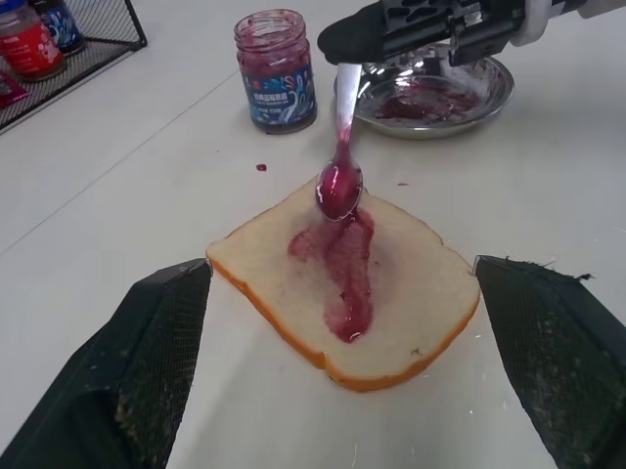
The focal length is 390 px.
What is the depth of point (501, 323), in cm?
8.8
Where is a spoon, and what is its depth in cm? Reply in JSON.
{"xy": [339, 180], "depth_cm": 22.0}
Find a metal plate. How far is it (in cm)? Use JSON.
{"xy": [414, 97], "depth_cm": 33.1}
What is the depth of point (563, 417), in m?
0.068
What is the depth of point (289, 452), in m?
0.164
